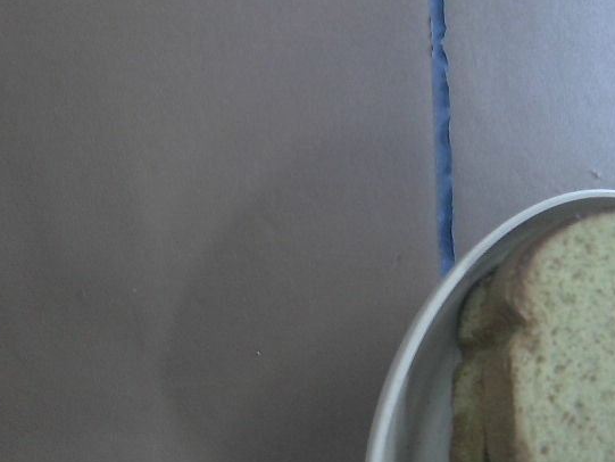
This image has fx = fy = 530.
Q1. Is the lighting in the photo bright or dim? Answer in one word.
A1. Dim

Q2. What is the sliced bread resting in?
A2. A round, pale container

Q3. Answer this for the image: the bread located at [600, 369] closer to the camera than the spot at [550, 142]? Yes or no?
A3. Yes.

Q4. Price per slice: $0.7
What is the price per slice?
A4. $0.7 per slice

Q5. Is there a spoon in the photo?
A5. No, there is no spoon in view.

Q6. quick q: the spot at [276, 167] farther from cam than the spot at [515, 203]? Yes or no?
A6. No.

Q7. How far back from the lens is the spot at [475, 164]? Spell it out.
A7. Two hundred sixty-three millimetres.

